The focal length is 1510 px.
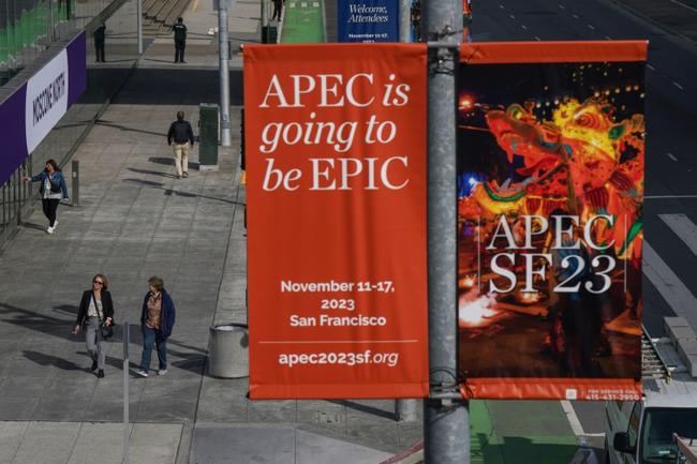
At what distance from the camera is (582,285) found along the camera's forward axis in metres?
8.12

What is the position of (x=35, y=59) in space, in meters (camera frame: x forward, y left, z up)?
(27.86, 5.76, 3.18)

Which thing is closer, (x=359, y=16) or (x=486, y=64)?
(x=486, y=64)

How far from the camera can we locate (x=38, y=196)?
32719mm

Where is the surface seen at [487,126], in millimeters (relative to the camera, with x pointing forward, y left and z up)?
(7957, -730, 553)

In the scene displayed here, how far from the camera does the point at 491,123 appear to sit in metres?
7.96

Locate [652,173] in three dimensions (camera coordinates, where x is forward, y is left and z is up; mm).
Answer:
(36844, -7402, 1436)

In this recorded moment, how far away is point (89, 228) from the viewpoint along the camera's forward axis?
30.2m

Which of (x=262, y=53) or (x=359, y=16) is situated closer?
(x=262, y=53)

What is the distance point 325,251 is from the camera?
26.7 feet

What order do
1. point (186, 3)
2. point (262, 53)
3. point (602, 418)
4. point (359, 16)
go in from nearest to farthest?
point (262, 53), point (602, 418), point (359, 16), point (186, 3)

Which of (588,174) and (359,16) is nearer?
(588,174)

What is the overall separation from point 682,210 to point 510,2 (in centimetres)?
4050

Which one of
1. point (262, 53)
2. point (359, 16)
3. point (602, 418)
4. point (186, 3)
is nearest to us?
point (262, 53)

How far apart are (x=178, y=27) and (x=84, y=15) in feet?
43.4

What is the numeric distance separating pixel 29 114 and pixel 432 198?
58.1 ft

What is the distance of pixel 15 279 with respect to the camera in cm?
2652

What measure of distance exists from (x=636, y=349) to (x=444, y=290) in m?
1.11

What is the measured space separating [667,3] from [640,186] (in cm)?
6700

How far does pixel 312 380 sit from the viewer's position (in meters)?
8.23

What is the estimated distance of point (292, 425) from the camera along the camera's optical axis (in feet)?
63.0

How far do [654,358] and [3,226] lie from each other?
16859mm

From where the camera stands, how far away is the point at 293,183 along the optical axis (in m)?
8.02
